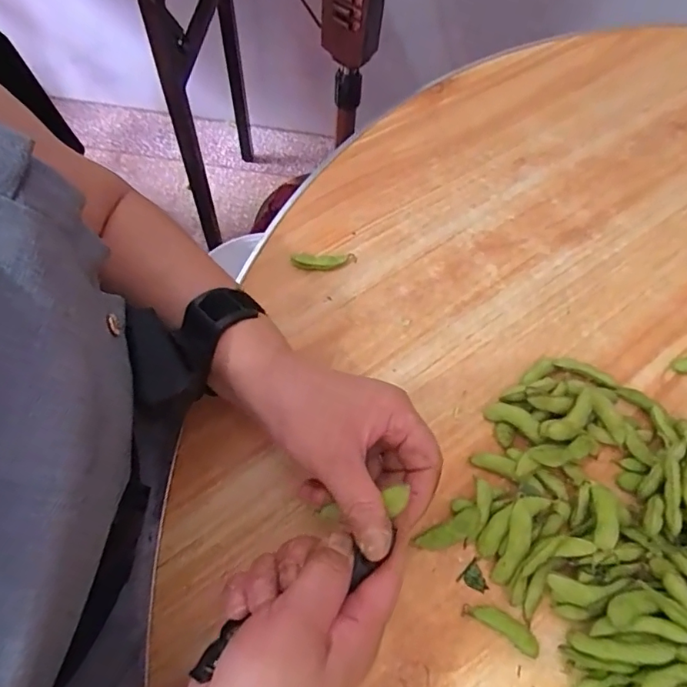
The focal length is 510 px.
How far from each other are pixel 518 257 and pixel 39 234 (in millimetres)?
365

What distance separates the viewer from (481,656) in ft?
1.03

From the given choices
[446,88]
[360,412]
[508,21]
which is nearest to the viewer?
[360,412]

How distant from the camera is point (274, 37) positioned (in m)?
1.42

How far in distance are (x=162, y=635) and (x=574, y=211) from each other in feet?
1.55

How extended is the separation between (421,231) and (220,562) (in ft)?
1.02

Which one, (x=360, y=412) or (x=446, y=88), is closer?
(x=360, y=412)

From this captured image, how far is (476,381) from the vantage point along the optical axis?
39.4 centimetres

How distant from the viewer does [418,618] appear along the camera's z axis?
32.2 centimetres

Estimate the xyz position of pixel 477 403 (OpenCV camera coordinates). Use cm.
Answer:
(10.1, 4.5, 38.7)

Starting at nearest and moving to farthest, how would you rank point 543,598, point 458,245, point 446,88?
1. point 543,598
2. point 458,245
3. point 446,88

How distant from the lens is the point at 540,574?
0.32m

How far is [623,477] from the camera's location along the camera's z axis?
0.36 m

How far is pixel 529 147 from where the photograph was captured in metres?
0.52

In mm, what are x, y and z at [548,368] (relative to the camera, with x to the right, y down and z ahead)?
(157, 20, 393)

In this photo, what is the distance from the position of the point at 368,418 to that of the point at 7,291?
0.18 m

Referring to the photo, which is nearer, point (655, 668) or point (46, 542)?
point (46, 542)

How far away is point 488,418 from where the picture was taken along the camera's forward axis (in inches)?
14.96

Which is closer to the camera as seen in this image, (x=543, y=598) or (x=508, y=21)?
(x=543, y=598)

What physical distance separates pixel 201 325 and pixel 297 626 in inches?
6.93

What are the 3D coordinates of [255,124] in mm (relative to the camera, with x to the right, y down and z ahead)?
(-279, -697, 1649)

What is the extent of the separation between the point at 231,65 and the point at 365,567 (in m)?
1.38

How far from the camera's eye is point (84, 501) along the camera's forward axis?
0.23 m
